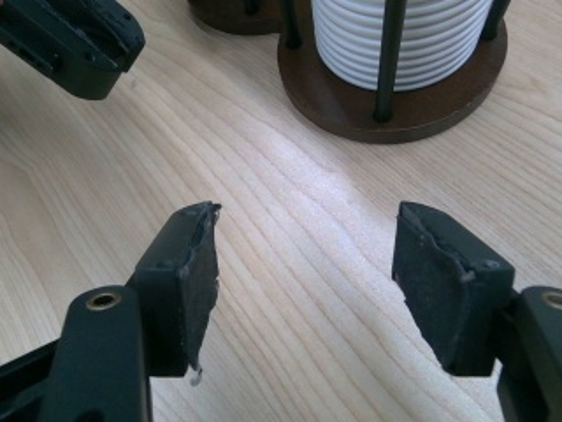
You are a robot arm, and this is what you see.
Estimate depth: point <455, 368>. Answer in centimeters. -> The camera is 7.6 centimeters from point <455, 368>.
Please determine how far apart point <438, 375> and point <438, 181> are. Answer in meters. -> Looks like 0.078 meters.
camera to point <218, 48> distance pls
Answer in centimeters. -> Looks like 22.2 centimeters.
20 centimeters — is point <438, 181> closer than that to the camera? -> yes
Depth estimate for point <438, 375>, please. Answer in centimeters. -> The camera is 13.7 centimeters from point <438, 375>.
